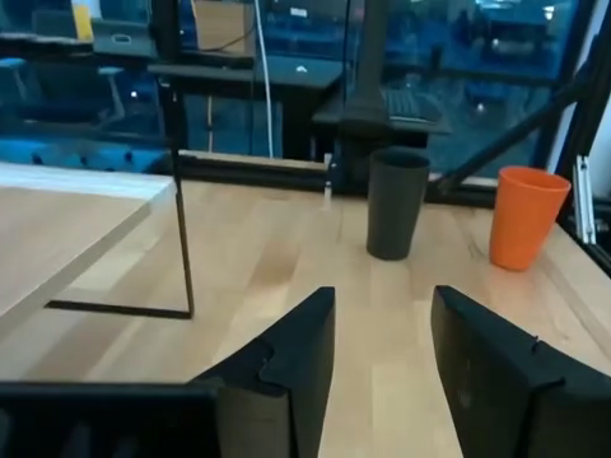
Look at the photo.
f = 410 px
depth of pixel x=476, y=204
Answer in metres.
0.748
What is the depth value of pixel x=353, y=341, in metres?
0.408
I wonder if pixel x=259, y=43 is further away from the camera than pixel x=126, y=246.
Yes.
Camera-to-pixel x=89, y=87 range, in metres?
2.504
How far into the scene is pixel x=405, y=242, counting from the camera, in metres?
0.545
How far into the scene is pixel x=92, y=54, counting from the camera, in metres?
2.024
